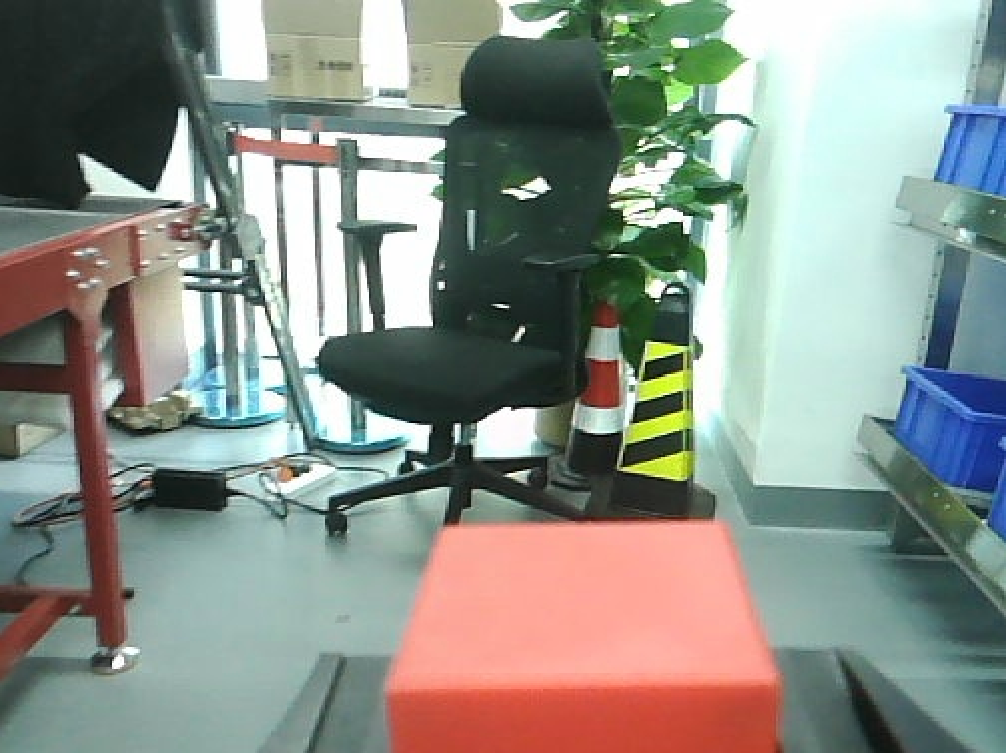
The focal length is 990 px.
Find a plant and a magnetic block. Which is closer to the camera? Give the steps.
Plant: pixel (662, 51), depth ≈ 256.4 cm
Magnetic block: pixel (586, 681), depth ≈ 7.7 cm
Depths: 7.7 < 256.4
Closer to the camera: magnetic block
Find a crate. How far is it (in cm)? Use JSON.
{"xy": [1000, 151], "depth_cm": 175.8}
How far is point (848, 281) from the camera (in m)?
2.325
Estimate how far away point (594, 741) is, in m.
0.079
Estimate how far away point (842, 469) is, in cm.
248.8
